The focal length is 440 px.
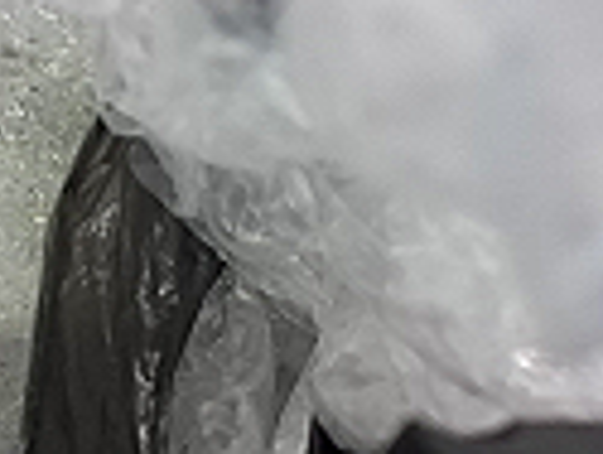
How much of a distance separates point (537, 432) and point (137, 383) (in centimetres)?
11.8

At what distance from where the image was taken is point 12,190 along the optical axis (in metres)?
0.17

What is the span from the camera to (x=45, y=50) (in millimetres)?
167

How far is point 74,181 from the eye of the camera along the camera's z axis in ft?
0.55

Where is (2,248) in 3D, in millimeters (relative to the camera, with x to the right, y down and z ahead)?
(-123, 9, 172)

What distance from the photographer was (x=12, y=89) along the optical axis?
0.535 ft

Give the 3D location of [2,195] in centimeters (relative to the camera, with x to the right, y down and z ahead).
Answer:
(-12.1, -1.3, 16.9)

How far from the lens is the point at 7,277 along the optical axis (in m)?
0.17

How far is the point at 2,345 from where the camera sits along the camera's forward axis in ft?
0.58

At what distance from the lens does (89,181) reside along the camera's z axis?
6.00 inches

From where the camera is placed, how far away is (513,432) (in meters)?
0.05

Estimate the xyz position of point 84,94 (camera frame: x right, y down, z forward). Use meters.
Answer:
(-0.092, -0.056, 0.178)

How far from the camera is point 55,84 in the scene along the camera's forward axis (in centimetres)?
17.1
